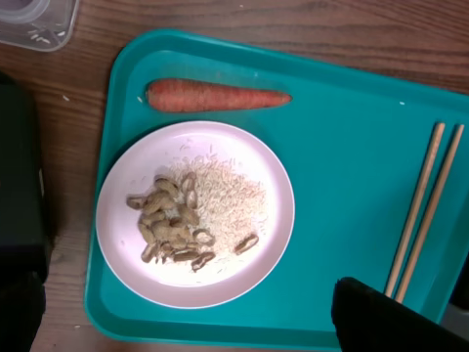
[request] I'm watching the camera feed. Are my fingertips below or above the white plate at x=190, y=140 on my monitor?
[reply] The fingertips appear below the white plate at x=190, y=140 in the frame.
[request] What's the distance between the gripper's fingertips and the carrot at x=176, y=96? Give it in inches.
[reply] It's 7.5 inches.
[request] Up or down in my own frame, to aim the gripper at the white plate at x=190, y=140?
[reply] Move the gripper down.
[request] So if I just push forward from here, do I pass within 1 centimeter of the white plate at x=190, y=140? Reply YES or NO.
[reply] NO
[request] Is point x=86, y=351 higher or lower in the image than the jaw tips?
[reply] Point x=86, y=351 is lower in the image.
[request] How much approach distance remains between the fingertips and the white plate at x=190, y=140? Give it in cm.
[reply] Close to 20.2 centimeters.
